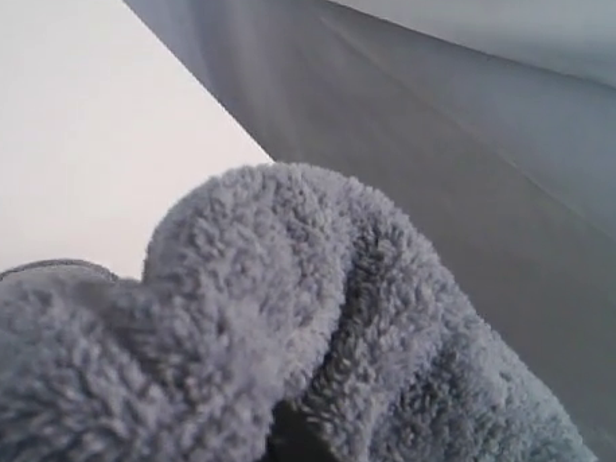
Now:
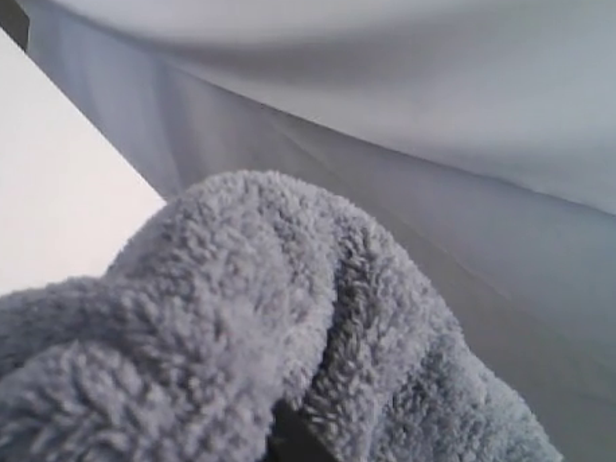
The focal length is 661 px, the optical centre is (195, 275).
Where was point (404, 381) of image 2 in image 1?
moved
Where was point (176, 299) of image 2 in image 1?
moved
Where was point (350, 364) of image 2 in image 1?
moved
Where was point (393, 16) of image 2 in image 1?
out of view
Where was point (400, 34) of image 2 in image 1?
out of view
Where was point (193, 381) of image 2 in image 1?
moved
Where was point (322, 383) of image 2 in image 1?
moved
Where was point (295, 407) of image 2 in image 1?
moved
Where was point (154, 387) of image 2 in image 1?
moved
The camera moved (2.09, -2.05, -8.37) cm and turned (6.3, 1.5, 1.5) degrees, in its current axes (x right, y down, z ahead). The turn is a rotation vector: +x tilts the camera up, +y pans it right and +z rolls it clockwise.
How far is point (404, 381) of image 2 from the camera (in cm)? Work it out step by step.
In image 1: it moved, so can't triangulate
Estimated depth ≈ 13.7 cm
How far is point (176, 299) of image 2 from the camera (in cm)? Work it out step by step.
In image 1: it moved, so can't triangulate
Estimated depth ≈ 9.3 cm
